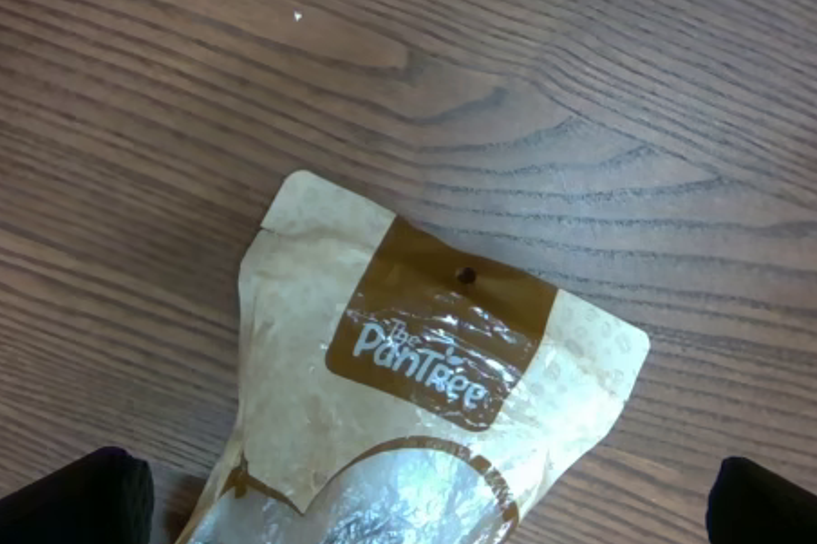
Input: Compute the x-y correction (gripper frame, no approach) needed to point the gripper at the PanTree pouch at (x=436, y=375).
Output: 4 mm right, then 56 mm down.
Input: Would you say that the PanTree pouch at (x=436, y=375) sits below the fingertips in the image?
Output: No.
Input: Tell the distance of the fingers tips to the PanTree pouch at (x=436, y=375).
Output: 122 mm.
